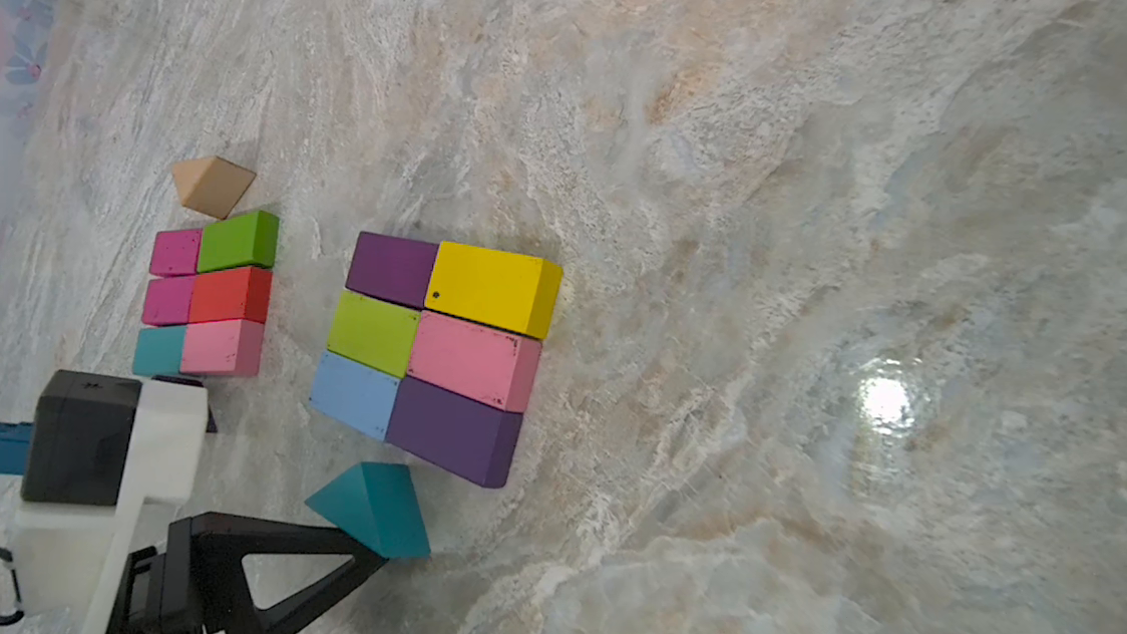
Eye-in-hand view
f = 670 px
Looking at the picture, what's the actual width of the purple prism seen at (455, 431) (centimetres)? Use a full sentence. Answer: The true width of the purple prism seen at (455, 431) is 2.9 centimetres.
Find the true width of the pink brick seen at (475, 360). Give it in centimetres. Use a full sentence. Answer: Measured across, the pink brick seen at (475, 360) comes to 2.9 centimetres.
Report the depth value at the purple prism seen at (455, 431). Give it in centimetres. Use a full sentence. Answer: The estimated depth of the purple prism seen at (455, 431) from the camera is 28.5 centimetres.
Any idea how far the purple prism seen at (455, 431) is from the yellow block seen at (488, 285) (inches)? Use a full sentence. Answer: From the purple prism seen at (455, 431) to the yellow block seen at (488, 285) it is 2.3 inches.
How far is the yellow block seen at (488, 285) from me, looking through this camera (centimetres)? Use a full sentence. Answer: From the lens, the yellow block seen at (488, 285) is about 29.0 centimetres away.
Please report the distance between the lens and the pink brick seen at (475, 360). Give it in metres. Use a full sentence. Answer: The distance from the camera to the pink brick seen at (475, 360) is 0.286 metres.
